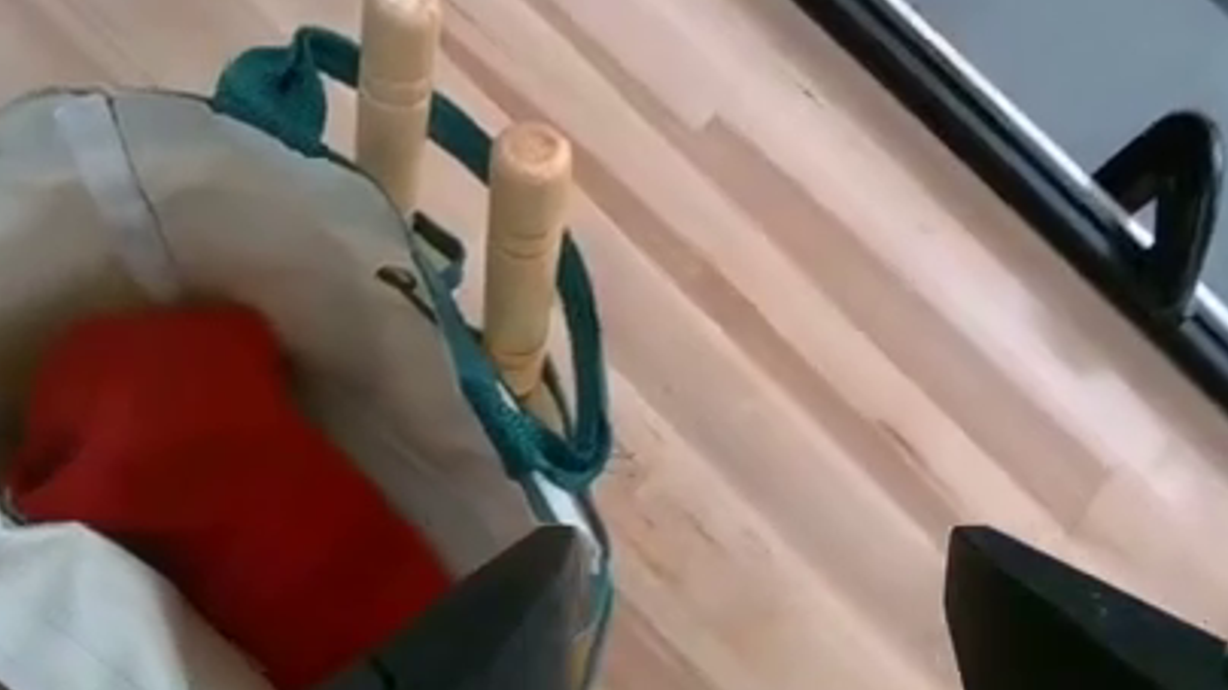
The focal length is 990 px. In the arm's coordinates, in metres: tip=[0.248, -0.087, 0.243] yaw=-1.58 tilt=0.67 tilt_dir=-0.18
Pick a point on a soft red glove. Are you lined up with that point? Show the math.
Soft red glove: at (177, 457)
Going straight down, the gripper lands at: (623, 653)
Gap right in the image ≈ -0.128 m
Gap up in the image ≈ 0.046 m
Image right, in the arm's axes = (cos(yaw), sin(yaw)) = (cos(-1.58), sin(-1.58)) = (-0.009, -1.000)
Image up, in the arm's axes = (-sin(yaw), cos(yaw)) = (1.000, -0.009)
Move = gap right × image right + gap up × image up = -0.128 × (-0.009, -1.000) + 0.046 × (1.000, -0.009) = (0.047, 0.128) m
Target = tip + move = (0.248, -0.087) + (0.047, 0.128) = (0.295, 0.041) m
Distance to move = √(0.047² + 0.128²) = 0.136 m
Lined up (within 0.02 m)? 0.136 ≥ 0.02, so no
